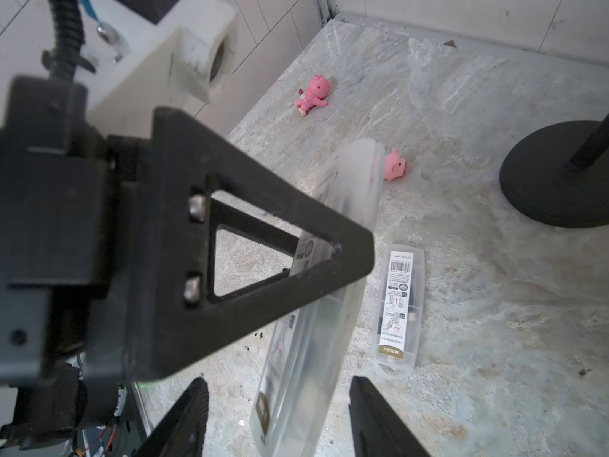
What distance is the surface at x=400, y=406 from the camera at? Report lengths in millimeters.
Looks like 272 millimeters.
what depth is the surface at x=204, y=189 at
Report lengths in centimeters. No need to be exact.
Estimated at 7 centimeters.
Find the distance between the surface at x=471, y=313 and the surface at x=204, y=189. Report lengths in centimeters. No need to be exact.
I get 31 centimeters.
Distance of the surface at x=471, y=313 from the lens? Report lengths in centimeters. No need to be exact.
It's roughly 29 centimeters from the lens.
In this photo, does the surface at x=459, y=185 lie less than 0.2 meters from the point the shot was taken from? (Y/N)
N.
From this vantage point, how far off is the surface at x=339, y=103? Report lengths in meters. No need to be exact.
About 0.48 meters from the camera.
